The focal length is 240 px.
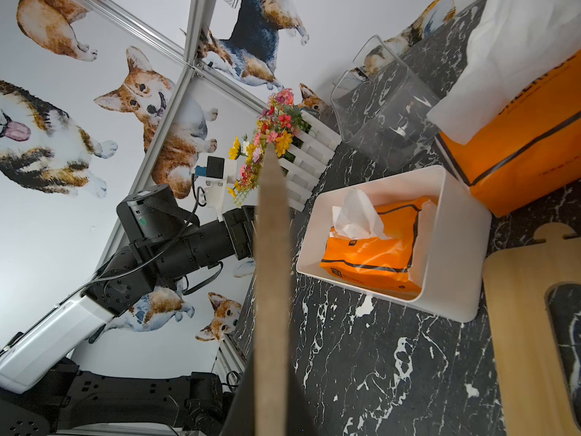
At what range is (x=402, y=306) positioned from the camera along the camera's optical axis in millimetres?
331

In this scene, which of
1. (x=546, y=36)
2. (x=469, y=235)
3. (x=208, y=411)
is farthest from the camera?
(x=208, y=411)

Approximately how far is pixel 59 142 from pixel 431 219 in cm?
87.8

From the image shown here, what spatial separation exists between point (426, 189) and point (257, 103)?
0.749 meters

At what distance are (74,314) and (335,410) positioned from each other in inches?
15.86

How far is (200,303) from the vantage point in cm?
77.1

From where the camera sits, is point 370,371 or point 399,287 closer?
point 399,287

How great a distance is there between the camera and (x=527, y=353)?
0.733 feet

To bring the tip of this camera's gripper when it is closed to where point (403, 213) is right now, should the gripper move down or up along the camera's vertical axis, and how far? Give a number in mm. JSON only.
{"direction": "up", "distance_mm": 57}

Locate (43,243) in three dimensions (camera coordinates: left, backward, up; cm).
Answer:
(65.1, -58.4, -6.3)

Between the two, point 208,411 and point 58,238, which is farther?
point 58,238

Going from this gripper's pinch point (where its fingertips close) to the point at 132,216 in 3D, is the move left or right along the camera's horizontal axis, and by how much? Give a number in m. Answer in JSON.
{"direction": "left", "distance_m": 0.212}

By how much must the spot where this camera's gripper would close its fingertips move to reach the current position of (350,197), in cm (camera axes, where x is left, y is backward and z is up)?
(-7.7, -20.1, 7.4)

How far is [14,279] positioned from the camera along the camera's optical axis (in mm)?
553

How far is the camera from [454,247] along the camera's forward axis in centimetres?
24.8

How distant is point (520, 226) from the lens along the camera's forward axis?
0.865 ft

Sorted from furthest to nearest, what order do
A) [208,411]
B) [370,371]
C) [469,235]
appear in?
[208,411], [370,371], [469,235]

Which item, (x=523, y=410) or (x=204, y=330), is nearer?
(x=523, y=410)

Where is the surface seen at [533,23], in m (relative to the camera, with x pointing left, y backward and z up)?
(-0.182, -0.202, 0.136)

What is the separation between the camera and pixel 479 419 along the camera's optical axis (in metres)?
0.233

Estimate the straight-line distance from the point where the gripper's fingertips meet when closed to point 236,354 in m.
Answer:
0.678

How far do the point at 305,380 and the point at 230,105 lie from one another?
0.803 metres

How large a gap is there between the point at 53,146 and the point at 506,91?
3.008 feet

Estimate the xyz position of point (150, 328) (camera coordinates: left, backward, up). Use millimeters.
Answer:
(424, -700, -311)

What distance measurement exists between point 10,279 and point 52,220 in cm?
16.1

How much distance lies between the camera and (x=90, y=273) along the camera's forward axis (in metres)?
0.629

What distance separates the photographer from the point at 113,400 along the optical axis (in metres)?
0.378
